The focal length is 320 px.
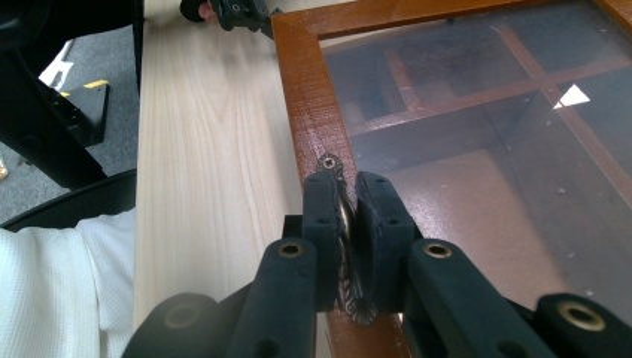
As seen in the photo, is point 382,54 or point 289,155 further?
point 289,155

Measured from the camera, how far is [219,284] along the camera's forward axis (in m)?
0.196

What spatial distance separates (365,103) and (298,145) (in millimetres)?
55

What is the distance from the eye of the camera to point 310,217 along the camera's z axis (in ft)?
0.270

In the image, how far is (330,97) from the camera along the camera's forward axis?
0.540ft

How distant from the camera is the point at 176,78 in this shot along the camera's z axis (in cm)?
29.1

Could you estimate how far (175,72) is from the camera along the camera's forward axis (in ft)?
0.967

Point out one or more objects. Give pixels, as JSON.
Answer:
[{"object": "small metal latch", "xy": [345, 223]}]

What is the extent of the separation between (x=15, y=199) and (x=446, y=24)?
1518 mm

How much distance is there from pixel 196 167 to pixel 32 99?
26.2 centimetres

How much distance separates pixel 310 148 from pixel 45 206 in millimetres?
469

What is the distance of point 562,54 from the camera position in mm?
184

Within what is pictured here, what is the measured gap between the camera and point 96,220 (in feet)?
1.068

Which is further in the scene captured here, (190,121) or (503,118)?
(190,121)

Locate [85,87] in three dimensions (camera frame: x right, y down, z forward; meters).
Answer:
(-0.979, -0.396, 1.372)

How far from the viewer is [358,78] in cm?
18.3

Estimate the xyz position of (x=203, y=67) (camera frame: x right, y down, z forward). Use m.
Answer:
(-0.100, -0.101, 0.291)

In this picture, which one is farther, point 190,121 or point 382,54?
point 190,121
